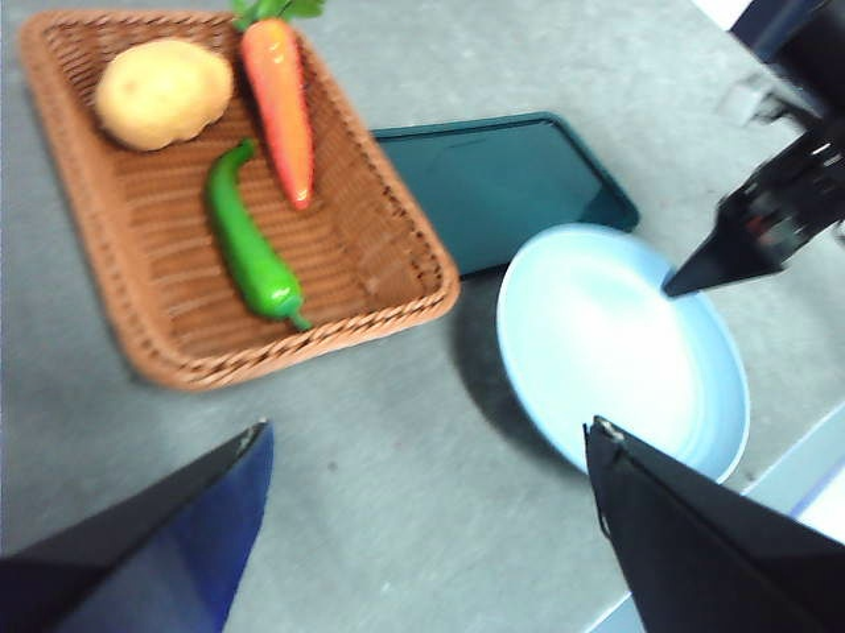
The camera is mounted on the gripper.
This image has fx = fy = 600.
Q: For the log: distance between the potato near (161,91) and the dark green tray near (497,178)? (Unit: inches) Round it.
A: Somewhere around 11 in.
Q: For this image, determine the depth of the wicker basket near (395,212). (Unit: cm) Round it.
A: The camera is 41 cm from the wicker basket near (395,212).
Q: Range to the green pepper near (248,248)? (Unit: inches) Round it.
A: 14 in or so.
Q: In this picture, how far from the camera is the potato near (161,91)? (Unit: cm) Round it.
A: Depth: 39 cm.
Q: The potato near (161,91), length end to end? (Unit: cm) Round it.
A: Roughly 10 cm.
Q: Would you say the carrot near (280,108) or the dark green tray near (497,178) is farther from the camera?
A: The dark green tray is further away.
